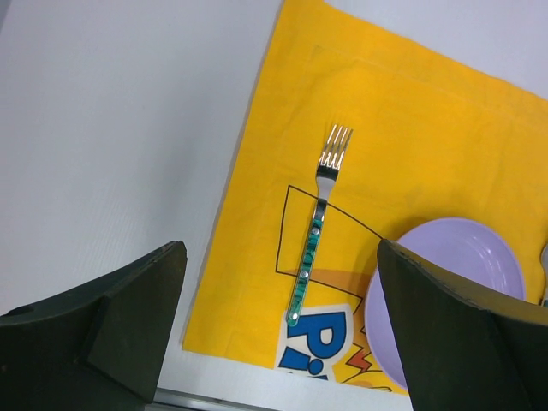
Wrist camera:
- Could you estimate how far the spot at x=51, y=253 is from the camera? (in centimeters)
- It's 31.4 cm away.
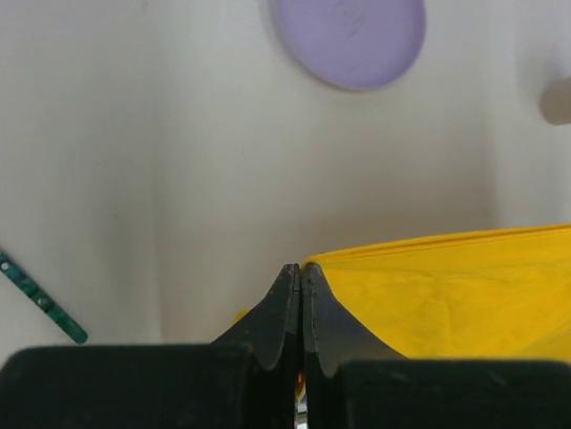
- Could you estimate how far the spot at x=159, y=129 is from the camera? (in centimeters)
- It's 44.7 cm away.
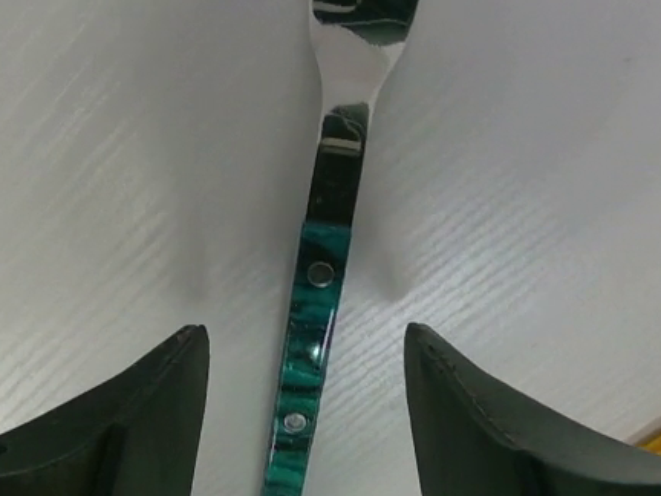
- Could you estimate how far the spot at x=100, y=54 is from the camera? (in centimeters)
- It's 13.5 cm away.
